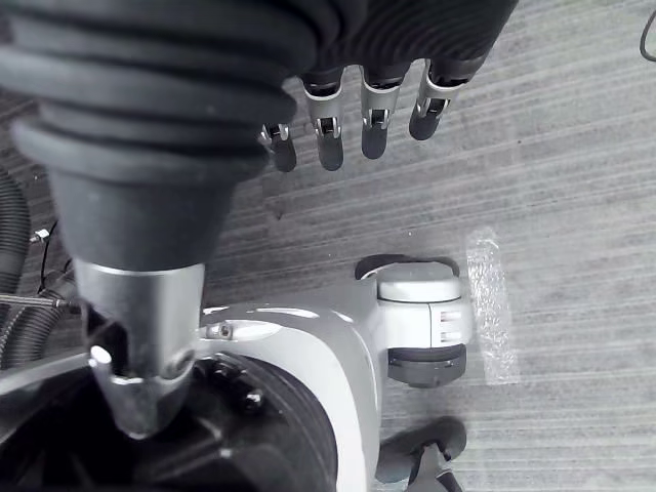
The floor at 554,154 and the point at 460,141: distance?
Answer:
16.4 cm.
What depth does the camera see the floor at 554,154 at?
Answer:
56.7 cm.
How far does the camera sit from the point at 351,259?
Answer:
62.8 cm.
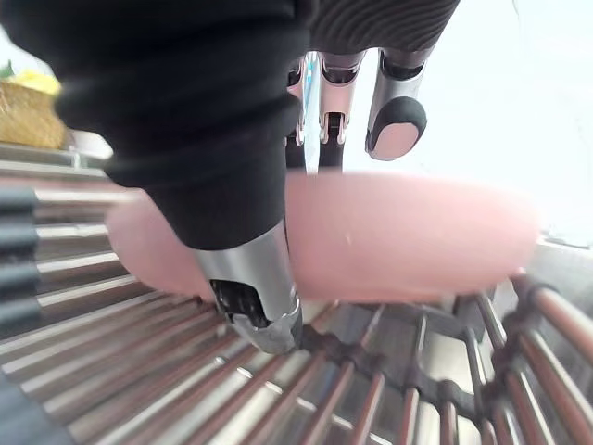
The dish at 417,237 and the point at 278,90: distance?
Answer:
6.6 cm.
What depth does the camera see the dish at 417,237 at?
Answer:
9.1 cm.
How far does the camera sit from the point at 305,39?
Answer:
5.2 cm.
